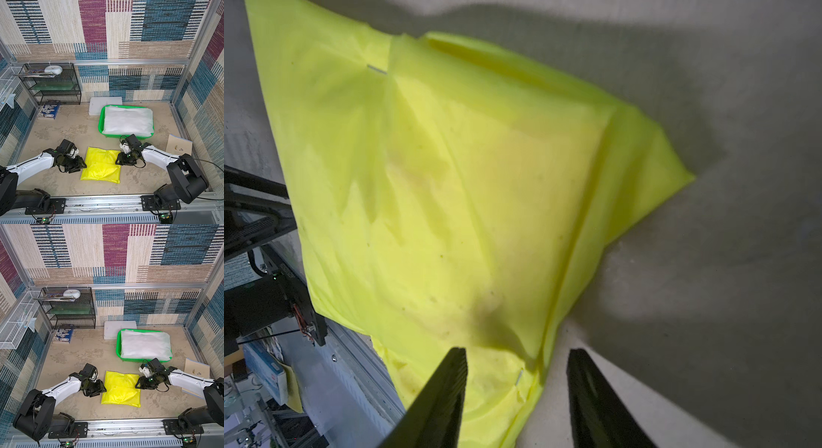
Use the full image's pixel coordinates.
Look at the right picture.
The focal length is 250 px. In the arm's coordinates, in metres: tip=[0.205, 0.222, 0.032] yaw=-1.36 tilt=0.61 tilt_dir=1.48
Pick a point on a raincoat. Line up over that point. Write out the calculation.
Raincoat: at (454, 186)
Going straight down, the gripper lands at: (531, 349)
Gap right in the picture: about -0.023 m
Gap up in the picture: about 0.062 m
Picture right, in the arm's axes = (cos(yaw), sin(yaw)) = (cos(-1.36), sin(-1.36)) = (0.209, -0.978)
Picture up, in the arm's axes = (-sin(yaw), cos(yaw)) = (0.978, 0.209)
Move = gap right * picture right + gap up * picture up = -0.023 * (0.209, -0.978) + 0.062 * (0.978, 0.209) = (0.056, 0.035) m
Target = tip + move = (0.205, 0.222) + (0.056, 0.035) = (0.261, 0.257) m
Length of the move = sqrt(0.056^2 + 0.035^2) = 0.066 m
Lined up before moving (within 0.02 m)? 0.066 >= 0.02, so no
